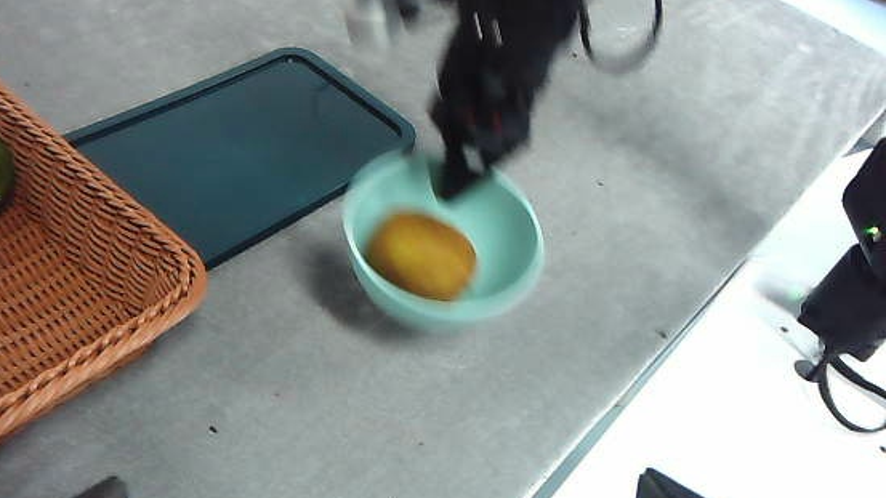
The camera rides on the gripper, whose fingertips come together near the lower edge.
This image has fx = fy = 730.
[request] Figure out whether the orange-brown fruit at pixel [422, 253] lies left or right of the hand.
[reply] right
[request] The bowl at pixel [518, 239] on the left side of the tool? Answer yes or no.
[reply] no
